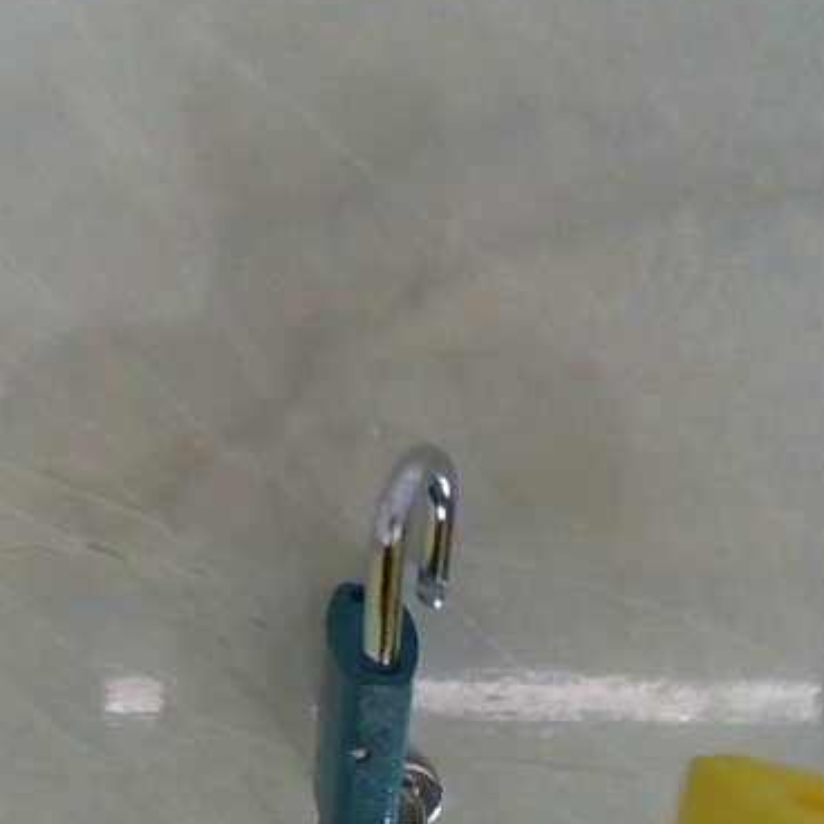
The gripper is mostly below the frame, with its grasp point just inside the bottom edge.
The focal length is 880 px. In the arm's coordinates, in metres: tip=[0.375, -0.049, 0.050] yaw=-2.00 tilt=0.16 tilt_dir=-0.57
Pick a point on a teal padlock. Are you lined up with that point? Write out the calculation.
Teal padlock: pixel (366, 726)
Where the gripper would land: (310, 725)
Error right in the image: about 0.006 m
Error up in the image: about 0.004 m
Image right, in the arm's axes = (cos(yaw), sin(yaw)) = (cos(-2.00), sin(-2.00)) = (-0.416, -0.909)
Image up, in the arm's axes = (-sin(yaw), cos(yaw)) = (0.909, -0.416)
Move = error right * image right + error up * image up = 0.006 * (-0.416, -0.909) + 0.004 * (0.909, -0.416) = (0.001, -0.007) m
Goal = tip + move = (0.375, -0.049) + (0.001, -0.007) = (0.376, -0.056) m
Length of the move = sqrt(0.001^2 + (-0.007)^2) = 0.007 m
Lined up (within 0.02 m)? 0.007 < 0.02, so yes
